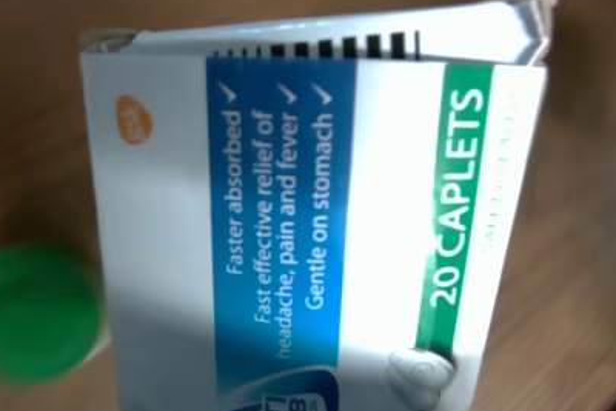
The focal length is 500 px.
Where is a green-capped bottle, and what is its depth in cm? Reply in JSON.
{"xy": [20, 311], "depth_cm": 23.6}
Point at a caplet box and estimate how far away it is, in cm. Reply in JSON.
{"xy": [297, 254], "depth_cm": 5.9}
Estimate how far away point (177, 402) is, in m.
0.07
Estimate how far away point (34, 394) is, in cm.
31.2
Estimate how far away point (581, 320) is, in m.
0.39
